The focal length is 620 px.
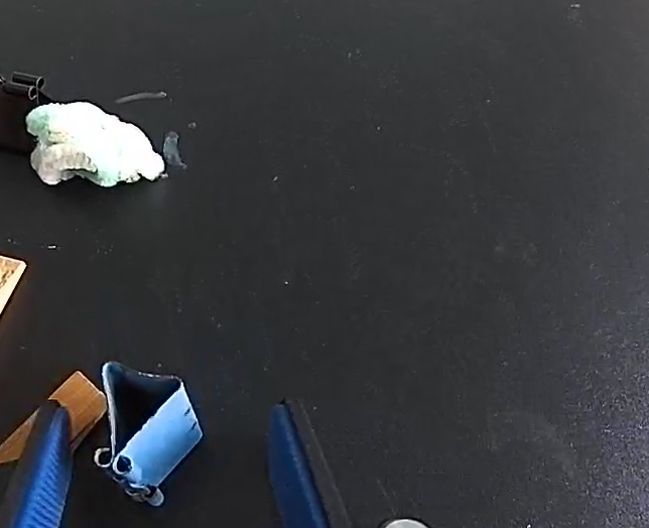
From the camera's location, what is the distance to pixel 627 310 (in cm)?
15.1

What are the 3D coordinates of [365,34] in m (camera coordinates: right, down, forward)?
(0.016, -0.076, 0.199)

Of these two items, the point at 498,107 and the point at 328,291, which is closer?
the point at 328,291

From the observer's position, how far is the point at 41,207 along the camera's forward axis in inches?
6.20

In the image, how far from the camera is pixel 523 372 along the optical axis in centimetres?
14.1

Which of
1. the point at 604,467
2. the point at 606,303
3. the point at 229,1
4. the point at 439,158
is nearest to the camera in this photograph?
the point at 604,467

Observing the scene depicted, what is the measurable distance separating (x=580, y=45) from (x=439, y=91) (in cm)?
6.8

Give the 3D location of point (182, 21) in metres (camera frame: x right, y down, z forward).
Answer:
(-0.046, -0.084, 0.200)

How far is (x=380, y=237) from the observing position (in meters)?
0.158

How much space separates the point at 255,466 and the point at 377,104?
110mm

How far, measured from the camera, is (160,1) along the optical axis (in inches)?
8.13

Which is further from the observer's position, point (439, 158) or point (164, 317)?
point (439, 158)

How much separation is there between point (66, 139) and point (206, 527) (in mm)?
102

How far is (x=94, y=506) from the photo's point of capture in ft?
0.389

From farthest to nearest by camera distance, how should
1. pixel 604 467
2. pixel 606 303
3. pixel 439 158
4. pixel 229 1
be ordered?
pixel 229 1 > pixel 439 158 > pixel 606 303 > pixel 604 467

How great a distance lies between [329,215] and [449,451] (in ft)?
0.218

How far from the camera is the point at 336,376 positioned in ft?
0.453

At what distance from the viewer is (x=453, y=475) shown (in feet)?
0.420

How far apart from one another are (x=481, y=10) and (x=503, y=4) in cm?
1.2

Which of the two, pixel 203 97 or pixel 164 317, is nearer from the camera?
pixel 164 317

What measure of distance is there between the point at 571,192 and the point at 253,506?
120 millimetres

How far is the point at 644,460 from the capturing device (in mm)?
131

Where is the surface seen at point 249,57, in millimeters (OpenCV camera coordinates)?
(-22, -66, 191)
